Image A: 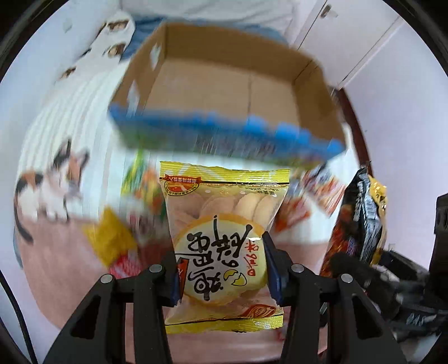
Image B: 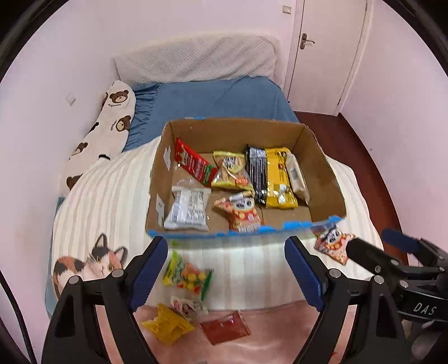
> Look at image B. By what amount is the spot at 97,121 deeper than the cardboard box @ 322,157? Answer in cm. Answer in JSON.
{"answer_cm": 61.6}
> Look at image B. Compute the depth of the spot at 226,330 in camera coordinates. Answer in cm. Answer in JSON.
{"answer_cm": 24.9}
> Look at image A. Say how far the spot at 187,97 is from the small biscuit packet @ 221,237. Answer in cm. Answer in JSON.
{"answer_cm": 28.5}
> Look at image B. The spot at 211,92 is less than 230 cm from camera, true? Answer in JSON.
{"answer": true}
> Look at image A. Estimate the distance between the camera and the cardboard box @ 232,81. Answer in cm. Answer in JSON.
{"answer_cm": 32.2}
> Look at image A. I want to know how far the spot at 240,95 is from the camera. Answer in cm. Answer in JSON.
{"answer_cm": 31.6}
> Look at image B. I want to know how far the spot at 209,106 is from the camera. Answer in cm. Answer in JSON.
{"answer_cm": 110.8}
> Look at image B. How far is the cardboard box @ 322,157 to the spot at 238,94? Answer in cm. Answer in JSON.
{"answer_cm": 107.0}
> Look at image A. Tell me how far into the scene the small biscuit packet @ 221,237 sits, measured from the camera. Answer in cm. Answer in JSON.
{"answer_cm": 9.3}
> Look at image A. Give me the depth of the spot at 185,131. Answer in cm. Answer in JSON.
{"answer_cm": 21.2}
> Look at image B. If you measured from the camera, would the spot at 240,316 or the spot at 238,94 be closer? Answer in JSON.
{"answer": "spot at 240,316"}
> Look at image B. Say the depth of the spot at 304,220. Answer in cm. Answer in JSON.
{"answer_cm": 35.0}
